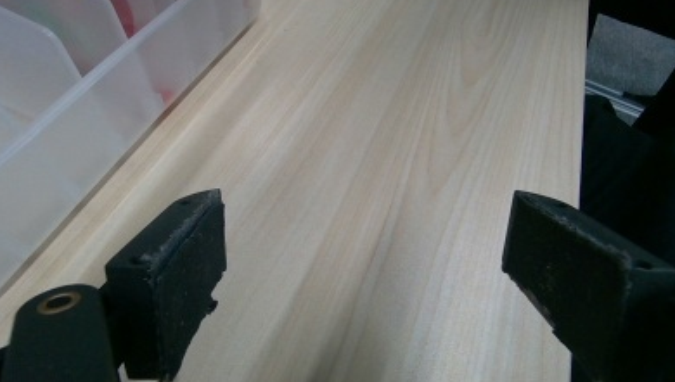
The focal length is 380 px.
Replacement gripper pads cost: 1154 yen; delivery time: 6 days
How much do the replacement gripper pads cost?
1154 yen
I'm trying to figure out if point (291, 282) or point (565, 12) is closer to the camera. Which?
point (291, 282)
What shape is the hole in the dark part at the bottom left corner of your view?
Round
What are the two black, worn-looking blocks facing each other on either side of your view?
Your gripper's fingers
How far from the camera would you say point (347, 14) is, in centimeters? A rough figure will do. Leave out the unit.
24
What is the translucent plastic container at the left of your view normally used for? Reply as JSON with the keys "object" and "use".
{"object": "translucent plastic container", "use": "holding and sorting items"}
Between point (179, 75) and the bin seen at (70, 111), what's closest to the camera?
bin seen at (70, 111)
